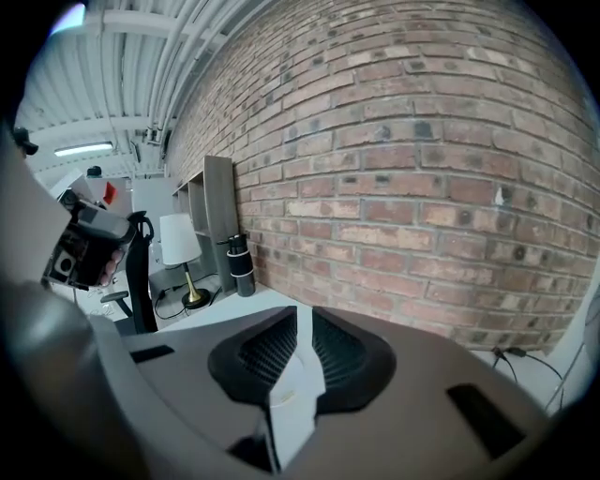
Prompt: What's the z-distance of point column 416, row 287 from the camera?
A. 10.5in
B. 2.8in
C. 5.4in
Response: A. 10.5in

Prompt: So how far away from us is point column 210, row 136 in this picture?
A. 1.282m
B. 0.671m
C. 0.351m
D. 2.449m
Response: B. 0.671m

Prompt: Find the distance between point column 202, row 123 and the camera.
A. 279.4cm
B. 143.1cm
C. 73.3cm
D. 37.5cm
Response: C. 73.3cm

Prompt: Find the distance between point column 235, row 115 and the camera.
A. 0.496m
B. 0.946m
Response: A. 0.496m

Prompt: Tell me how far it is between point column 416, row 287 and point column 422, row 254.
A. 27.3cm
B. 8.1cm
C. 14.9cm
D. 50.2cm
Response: B. 8.1cm

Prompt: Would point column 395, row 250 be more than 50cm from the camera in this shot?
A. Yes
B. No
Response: B. No

